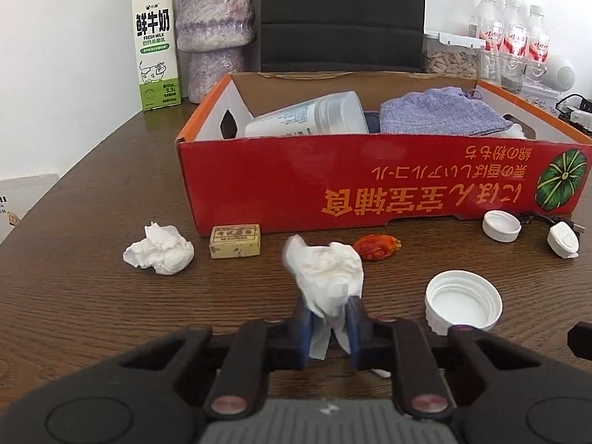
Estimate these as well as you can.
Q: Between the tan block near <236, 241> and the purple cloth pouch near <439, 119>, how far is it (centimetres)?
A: approximately 19.5 cm
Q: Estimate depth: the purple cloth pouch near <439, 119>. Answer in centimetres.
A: approximately 27.7 cm
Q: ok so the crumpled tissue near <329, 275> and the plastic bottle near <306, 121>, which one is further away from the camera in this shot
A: the plastic bottle
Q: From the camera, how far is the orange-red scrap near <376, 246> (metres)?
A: approximately 0.208 m
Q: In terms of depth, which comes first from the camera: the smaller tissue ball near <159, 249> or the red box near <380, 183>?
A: the smaller tissue ball
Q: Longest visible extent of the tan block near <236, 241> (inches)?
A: approximately 1.3 in
